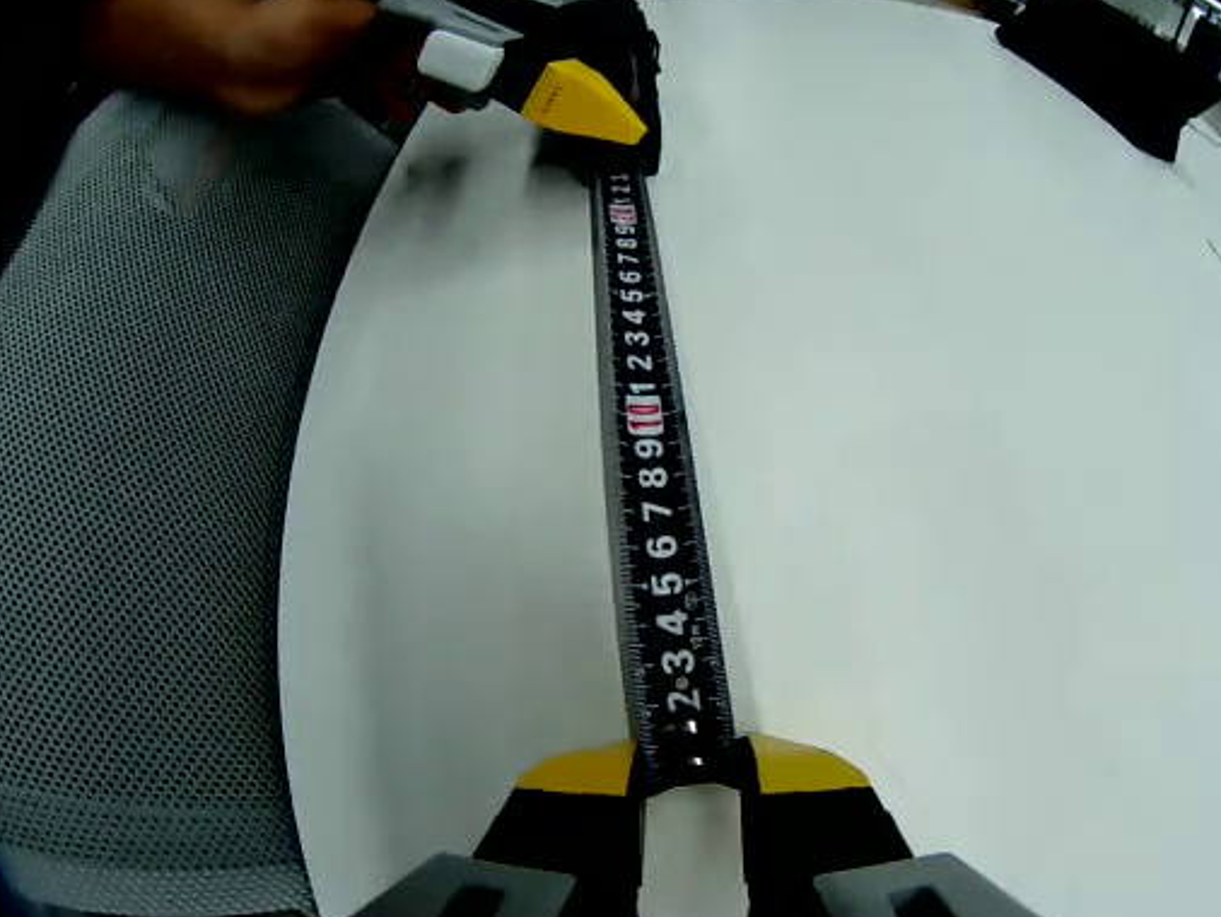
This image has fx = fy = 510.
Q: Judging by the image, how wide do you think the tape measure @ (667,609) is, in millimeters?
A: 23 mm
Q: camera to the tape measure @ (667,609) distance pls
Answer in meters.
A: 0.122 m
